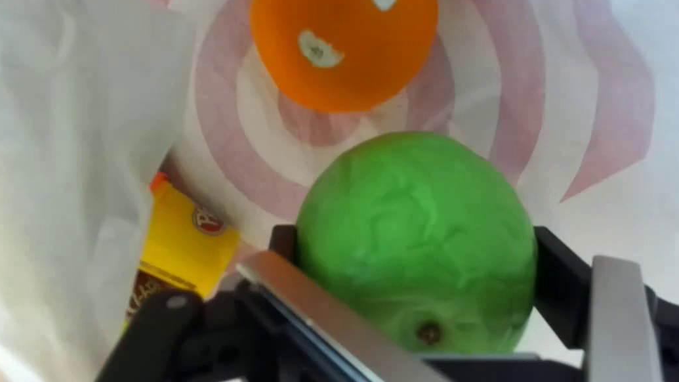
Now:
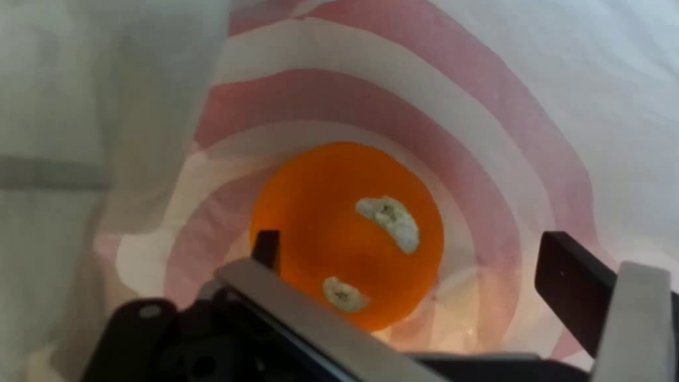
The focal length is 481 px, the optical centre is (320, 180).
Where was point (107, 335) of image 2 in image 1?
on the gripper
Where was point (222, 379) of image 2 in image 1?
on the gripper
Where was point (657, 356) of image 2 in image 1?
on the gripper
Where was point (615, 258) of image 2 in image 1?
[641, 24]
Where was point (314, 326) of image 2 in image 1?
on the gripper
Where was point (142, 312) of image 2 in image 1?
on the gripper
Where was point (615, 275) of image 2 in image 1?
on the gripper
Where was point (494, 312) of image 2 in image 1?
[496, 96]
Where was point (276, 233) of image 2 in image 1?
on the gripper
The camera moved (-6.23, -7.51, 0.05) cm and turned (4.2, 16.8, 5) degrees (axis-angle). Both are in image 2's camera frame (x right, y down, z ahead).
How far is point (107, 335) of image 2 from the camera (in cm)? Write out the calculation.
Same point in image 1: it moves with the camera, so can't triangulate
Estimated depth ≈ 9.3 cm
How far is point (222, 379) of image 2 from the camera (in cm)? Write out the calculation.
Same point in image 1: it moves with the camera, so can't triangulate
Estimated depth ≈ 11.1 cm
